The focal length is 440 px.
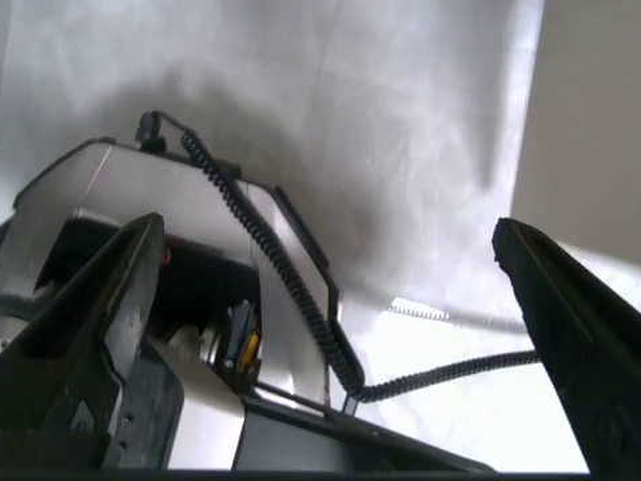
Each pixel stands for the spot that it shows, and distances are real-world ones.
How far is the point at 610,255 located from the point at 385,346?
40.0cm

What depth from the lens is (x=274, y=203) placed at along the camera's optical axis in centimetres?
51.6

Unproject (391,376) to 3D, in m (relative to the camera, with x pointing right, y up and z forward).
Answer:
(0.129, -0.245, 0.796)

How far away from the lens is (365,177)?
74.0 cm

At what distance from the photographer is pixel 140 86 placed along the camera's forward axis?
0.748 metres

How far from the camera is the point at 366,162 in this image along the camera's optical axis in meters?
0.737

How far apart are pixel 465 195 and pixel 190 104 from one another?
491mm

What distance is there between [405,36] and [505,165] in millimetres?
262

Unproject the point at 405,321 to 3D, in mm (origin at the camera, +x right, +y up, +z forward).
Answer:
(149, -142, 776)

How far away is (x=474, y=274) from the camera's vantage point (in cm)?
75.0

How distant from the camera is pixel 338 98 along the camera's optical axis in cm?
72.6

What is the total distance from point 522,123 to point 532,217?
5.94 inches

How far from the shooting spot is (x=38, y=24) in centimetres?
75.2

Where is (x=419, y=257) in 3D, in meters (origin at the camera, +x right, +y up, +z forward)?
(0.169, -0.028, 0.753)

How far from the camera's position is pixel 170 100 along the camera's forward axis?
2.454ft

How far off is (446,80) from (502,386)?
0.529 metres

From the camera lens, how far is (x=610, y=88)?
70.2 centimetres

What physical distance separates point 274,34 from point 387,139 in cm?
25.7
